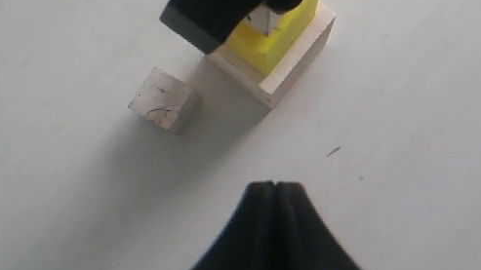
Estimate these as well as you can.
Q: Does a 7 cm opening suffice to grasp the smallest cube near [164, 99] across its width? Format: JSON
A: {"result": true}
